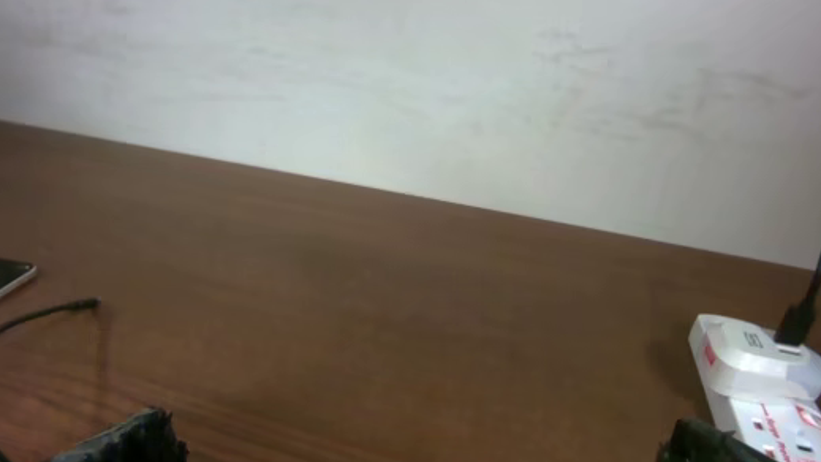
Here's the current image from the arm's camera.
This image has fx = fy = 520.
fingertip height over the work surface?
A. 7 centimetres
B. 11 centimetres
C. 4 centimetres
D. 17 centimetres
D

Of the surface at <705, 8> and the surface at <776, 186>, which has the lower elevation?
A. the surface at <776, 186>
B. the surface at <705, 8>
A

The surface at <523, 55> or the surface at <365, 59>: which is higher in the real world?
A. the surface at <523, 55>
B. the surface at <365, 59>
A

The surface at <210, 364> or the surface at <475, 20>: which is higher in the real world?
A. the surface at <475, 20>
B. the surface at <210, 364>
A

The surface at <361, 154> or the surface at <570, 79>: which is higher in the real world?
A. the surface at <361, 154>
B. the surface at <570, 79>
B

